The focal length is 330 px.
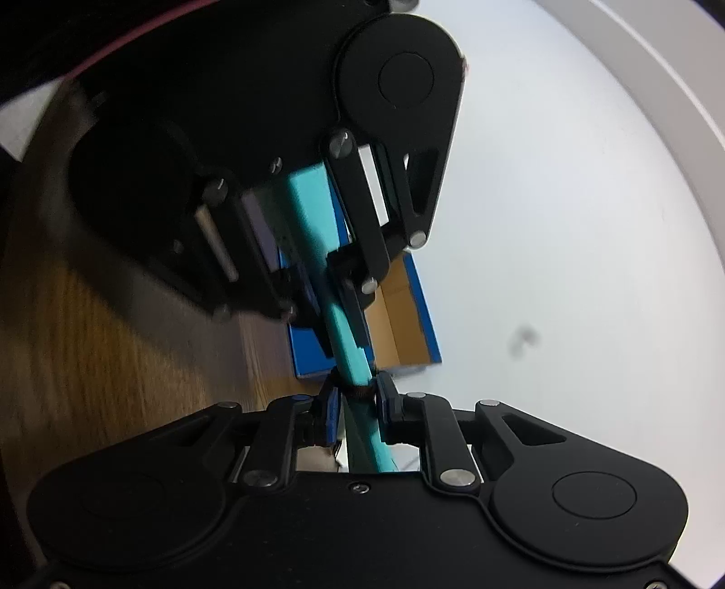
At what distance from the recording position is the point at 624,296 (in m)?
0.794

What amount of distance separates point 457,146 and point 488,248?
388mm

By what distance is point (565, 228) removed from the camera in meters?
0.886

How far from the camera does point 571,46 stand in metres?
1.247

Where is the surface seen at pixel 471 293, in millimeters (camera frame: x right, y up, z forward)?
(304, 12, 858)

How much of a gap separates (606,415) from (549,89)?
131.5 centimetres

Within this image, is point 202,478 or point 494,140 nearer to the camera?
point 202,478

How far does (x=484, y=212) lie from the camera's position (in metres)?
0.927

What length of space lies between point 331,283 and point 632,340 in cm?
105.2

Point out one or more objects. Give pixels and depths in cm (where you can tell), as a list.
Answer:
- handle (349, 335): 12.9 cm
- shopping bag (308, 208)

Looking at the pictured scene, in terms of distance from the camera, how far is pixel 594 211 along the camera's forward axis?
0.890 m

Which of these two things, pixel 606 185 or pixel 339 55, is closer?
pixel 339 55

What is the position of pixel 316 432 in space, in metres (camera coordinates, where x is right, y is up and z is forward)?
(-0.012, -0.039, 0.091)

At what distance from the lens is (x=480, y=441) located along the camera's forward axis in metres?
0.079

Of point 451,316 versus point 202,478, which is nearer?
point 202,478

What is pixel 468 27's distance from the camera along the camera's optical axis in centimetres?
127.4

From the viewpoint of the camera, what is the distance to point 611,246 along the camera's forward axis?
846mm

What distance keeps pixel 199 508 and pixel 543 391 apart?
90.3 centimetres
